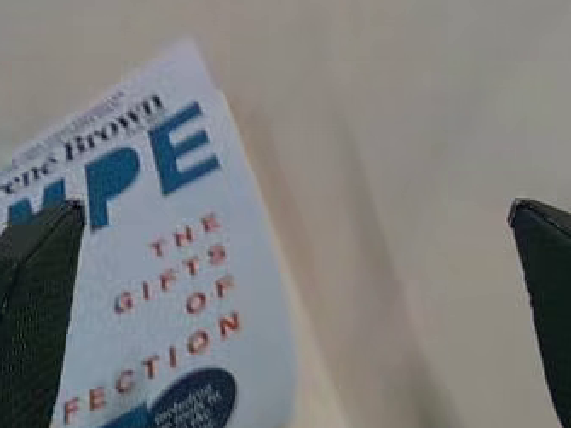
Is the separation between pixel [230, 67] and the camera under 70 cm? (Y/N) Y
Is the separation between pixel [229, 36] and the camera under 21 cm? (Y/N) N
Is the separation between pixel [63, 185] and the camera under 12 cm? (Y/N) N
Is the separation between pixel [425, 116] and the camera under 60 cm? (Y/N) Y
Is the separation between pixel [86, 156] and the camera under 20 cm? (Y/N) N
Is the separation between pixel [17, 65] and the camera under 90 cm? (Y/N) Y
